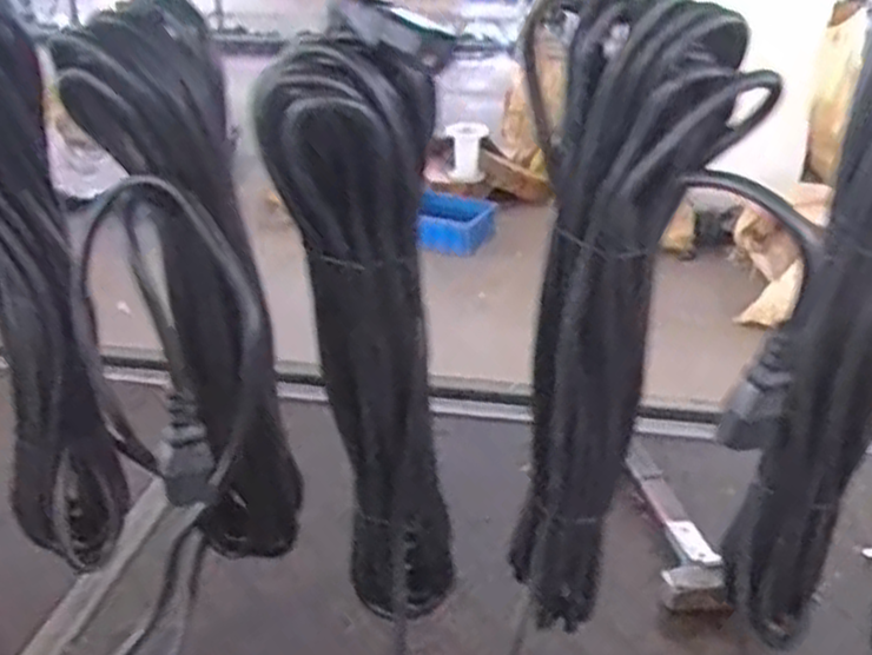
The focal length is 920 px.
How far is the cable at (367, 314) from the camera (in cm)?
46.9
